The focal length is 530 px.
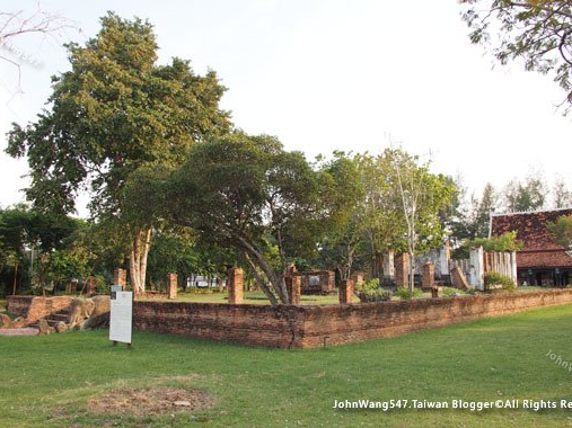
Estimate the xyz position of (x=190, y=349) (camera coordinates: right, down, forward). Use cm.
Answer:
(-202, 287, 1118)

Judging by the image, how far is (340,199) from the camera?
13.8 meters

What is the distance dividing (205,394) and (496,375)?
4.32 metres

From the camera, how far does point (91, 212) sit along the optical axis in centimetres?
2381

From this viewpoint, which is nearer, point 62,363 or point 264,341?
point 62,363

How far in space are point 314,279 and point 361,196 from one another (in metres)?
14.4

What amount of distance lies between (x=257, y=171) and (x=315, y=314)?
3.44m

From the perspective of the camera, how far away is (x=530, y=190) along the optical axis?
177 feet

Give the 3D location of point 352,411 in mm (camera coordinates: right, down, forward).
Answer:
(768, 2284, 6101)

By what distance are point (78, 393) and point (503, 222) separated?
38251mm

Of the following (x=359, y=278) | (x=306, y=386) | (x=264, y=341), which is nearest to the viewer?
(x=306, y=386)

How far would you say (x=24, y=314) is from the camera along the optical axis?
61.1 feet

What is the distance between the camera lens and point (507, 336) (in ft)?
41.6

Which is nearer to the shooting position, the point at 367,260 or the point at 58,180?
the point at 58,180

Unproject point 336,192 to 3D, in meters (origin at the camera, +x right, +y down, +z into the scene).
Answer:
(1.31, -0.57, 13.65)

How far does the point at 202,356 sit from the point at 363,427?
17.5 feet

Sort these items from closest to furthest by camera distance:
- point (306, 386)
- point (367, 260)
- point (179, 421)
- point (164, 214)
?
point (179, 421)
point (306, 386)
point (164, 214)
point (367, 260)

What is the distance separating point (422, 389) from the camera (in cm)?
708

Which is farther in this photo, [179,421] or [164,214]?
[164,214]

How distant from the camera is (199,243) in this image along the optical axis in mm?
15592

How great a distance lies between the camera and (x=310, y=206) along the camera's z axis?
13.7 m

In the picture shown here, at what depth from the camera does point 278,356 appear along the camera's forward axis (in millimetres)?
10102

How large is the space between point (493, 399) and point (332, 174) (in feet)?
27.3
